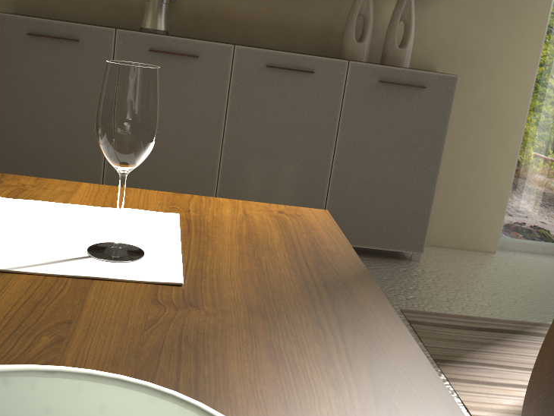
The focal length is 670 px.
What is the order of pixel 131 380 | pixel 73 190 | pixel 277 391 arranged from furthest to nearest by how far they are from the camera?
pixel 73 190, pixel 277 391, pixel 131 380

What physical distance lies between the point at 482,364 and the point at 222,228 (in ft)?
6.04

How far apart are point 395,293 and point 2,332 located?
271cm

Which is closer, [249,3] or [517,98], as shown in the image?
[249,3]

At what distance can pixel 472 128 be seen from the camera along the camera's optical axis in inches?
153

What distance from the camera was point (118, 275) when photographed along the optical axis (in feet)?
2.49

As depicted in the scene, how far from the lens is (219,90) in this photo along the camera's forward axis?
3345 millimetres

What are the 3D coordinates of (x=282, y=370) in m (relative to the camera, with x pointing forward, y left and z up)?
(0.61, 0.00, -0.14)

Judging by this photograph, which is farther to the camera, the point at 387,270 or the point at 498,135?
the point at 498,135

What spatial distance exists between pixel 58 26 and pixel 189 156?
0.89m

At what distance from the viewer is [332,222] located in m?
1.13

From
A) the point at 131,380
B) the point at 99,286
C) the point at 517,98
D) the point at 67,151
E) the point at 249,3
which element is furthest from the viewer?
the point at 517,98

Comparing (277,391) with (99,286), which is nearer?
(277,391)

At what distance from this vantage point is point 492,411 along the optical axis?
87.3 inches

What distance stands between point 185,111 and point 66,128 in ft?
1.96

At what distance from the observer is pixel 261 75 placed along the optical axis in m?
3.35

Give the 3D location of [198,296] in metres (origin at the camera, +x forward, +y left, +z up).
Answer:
(0.74, 0.09, -0.10)

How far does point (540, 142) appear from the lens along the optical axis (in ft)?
13.4

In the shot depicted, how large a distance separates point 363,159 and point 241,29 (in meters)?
0.96

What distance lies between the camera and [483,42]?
3764 mm

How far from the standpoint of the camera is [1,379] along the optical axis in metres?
0.33

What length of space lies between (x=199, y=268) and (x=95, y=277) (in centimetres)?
14

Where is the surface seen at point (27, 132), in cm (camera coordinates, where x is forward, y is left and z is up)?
(330, 124, 37)
